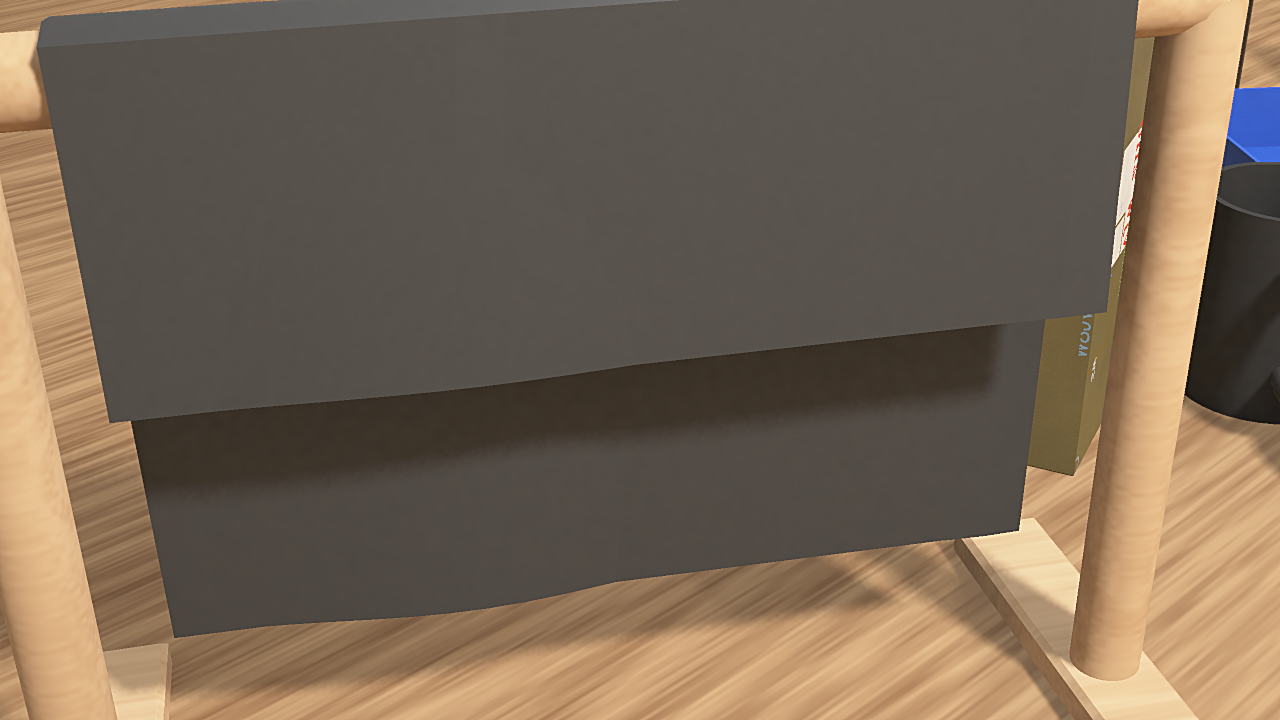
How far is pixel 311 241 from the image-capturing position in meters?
0.350

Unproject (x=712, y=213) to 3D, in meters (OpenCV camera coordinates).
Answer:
(0.017, -0.034, 0.367)

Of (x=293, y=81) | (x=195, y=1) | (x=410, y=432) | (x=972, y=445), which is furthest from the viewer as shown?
(x=195, y=1)

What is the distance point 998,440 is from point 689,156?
0.487 feet

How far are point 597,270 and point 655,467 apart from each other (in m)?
0.086

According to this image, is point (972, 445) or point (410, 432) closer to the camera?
point (410, 432)

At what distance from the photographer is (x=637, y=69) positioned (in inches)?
13.75

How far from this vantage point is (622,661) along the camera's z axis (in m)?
0.503

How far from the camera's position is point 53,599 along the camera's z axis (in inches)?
15.00

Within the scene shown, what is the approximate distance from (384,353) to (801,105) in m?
0.112

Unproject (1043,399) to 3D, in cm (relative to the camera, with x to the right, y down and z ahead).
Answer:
(15.2, 1.5, 58.9)

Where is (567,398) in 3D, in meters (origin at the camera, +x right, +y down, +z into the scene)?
(-0.019, 0.010, 0.417)

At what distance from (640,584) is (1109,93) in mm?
244

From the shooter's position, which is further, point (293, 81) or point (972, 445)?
point (972, 445)

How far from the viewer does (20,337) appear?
1.160ft

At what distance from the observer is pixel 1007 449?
45.6 centimetres

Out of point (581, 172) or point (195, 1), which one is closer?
point (581, 172)

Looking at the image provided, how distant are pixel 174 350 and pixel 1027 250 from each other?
0.676 feet

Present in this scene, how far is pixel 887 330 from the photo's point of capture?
1.283 feet

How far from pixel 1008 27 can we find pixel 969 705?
0.218 m

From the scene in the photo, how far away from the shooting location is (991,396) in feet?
1.461

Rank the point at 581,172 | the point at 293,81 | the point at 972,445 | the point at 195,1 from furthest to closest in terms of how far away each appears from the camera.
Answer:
the point at 195,1, the point at 972,445, the point at 581,172, the point at 293,81

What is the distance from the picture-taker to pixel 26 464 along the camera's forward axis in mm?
364
